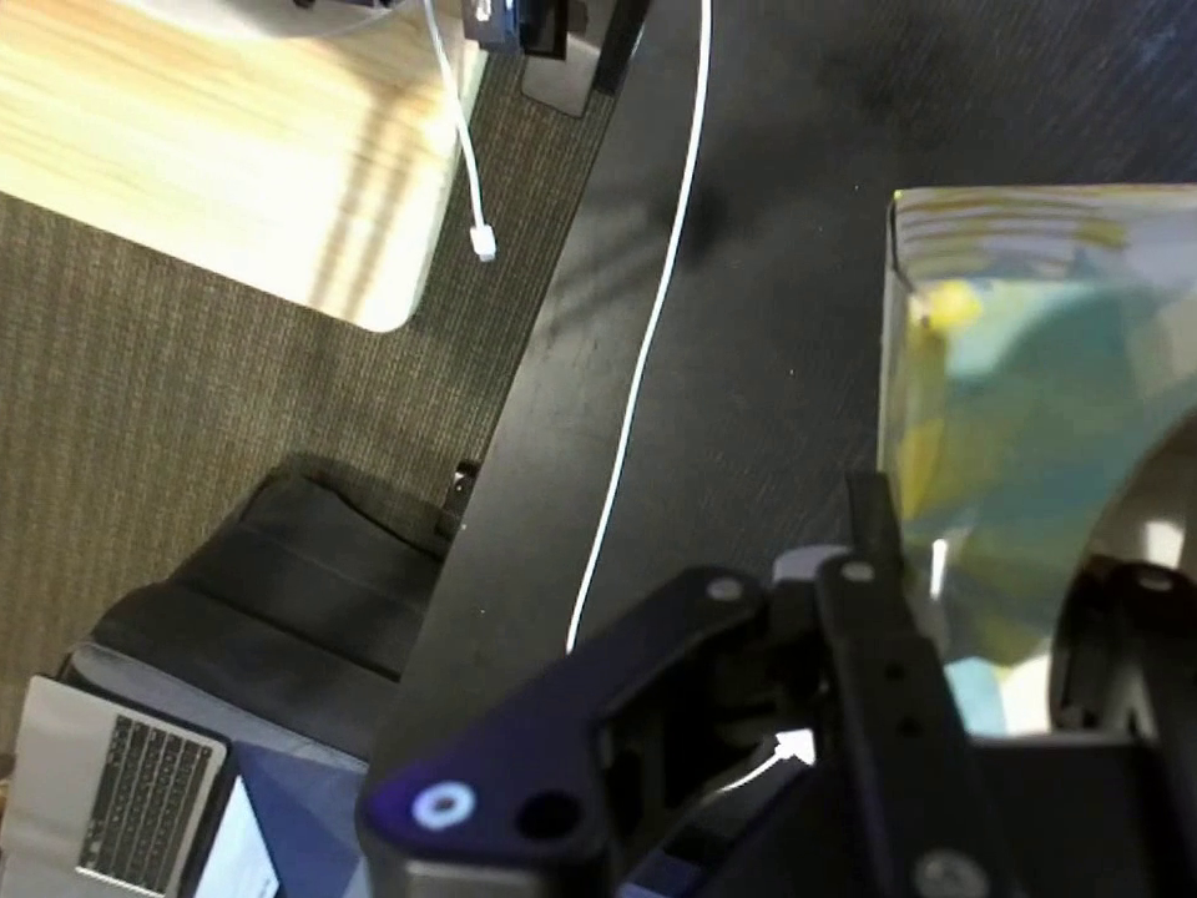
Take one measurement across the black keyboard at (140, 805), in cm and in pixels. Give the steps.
Actual size: about 11.7 cm
Edge pixels: (96, 793), (191, 819)
Apparent size = sqrt((191 - 96)^2 + (819 - 793)^2) = 98 px
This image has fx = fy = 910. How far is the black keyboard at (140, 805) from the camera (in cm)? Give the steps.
Distance from the camera = focal length * actual size / apparent size = 910 * 11.7 / 98 = 108.6 cm
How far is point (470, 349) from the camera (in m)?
1.306
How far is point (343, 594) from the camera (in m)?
1.255
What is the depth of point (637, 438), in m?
0.525
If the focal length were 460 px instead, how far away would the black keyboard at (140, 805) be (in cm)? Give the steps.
Distance from the camera = focal length * actual size / apparent size = 460 * 11.7 / 98 = 54.9 cm
